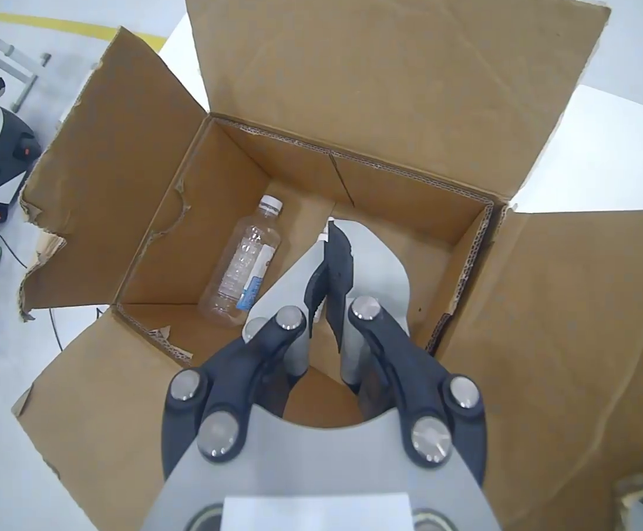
[INFO] depth reading for the spot at pixel (126, 502) (cm): 19.9
[INFO] the spot at pixel (597, 178) depth (from camera) (cm): 31.0
[INFO] the spot at pixel (84, 202) depth estimate (cm): 22.2
[INFO] camera depth of the spot at pixel (78, 270) (cm): 23.9
[INFO] estimated 3D distance, the spot at pixel (597, 178) to the spot at pixel (126, 502) (cm): 56.1
[INFO] camera depth of the spot at pixel (170, 43) (cm): 56.6
[INFO] the spot at pixel (351, 301) camera distance (cm): 9.7
